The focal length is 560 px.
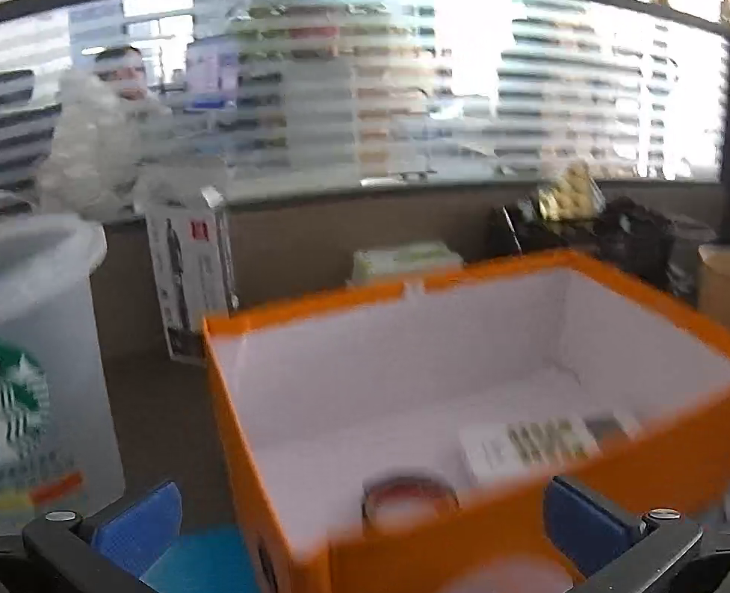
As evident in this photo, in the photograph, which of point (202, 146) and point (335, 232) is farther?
point (335, 232)

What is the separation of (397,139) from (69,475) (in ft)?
1.312

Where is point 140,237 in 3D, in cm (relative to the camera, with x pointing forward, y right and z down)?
(46.8, -19.9, -5.5)

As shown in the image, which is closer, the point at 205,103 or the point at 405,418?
the point at 405,418

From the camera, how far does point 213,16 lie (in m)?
0.425

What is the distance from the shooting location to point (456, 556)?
19.2cm

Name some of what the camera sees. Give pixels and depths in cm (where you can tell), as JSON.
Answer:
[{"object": "orange box", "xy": [512, 526], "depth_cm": 19.8}, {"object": "tall narrow carton", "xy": [195, 279], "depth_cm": 44.5}, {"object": "white remote control", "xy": [535, 440], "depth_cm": 34.1}, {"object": "black mesh organizer", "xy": [617, 227]}]

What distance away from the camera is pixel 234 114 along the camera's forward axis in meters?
0.465

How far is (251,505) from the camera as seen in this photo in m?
0.226

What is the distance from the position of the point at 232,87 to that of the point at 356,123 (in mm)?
118

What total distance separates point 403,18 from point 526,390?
349mm

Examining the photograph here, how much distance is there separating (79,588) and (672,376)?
1.226 feet

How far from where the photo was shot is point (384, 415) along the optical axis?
407 mm

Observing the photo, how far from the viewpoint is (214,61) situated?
441mm

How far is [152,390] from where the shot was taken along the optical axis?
1.470ft

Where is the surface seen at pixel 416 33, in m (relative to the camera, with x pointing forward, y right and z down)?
(0.480, 0.048, -0.247)

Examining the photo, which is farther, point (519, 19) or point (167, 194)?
point (519, 19)

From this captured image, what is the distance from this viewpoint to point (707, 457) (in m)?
0.253
